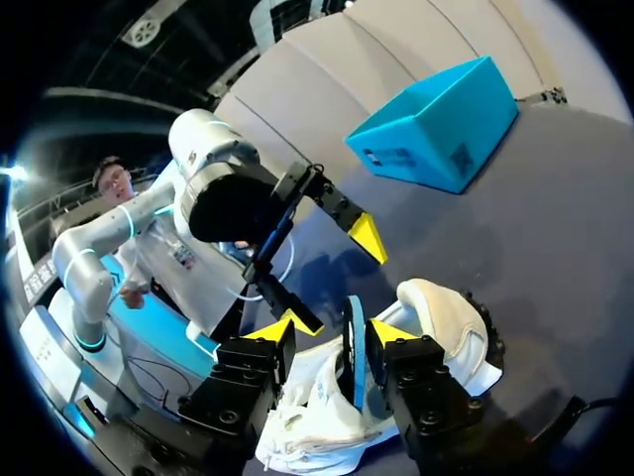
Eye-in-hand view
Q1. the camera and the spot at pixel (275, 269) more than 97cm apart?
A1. no

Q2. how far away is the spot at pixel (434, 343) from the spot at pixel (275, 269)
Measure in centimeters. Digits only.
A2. 67.5

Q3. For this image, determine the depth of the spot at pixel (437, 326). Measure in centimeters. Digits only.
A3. 8.5

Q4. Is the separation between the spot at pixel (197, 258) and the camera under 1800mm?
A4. yes

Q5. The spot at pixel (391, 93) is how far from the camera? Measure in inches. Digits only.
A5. 57.6

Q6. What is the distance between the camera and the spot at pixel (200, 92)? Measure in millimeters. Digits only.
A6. 3548

